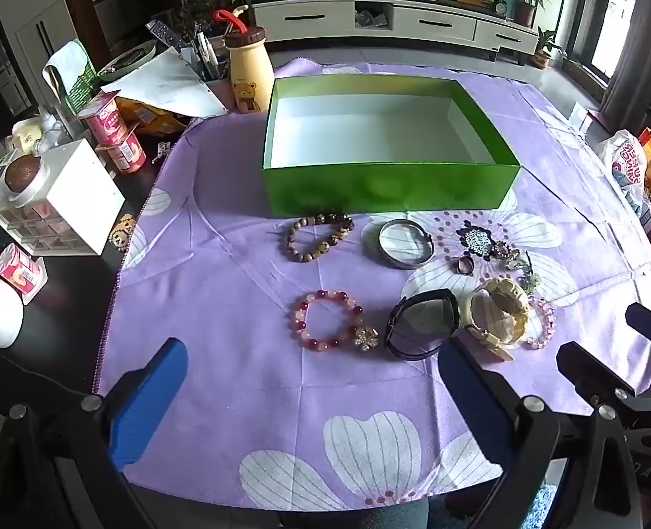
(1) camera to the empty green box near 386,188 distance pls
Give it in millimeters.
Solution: 298
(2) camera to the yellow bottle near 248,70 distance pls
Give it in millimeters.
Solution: 382
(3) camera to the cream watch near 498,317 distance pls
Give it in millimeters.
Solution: 265
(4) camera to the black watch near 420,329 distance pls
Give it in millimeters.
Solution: 264
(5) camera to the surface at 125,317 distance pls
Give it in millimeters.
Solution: 271
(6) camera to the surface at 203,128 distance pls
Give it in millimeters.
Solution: 428
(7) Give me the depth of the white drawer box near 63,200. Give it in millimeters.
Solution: 239
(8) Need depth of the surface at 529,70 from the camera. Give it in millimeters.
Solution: 1631
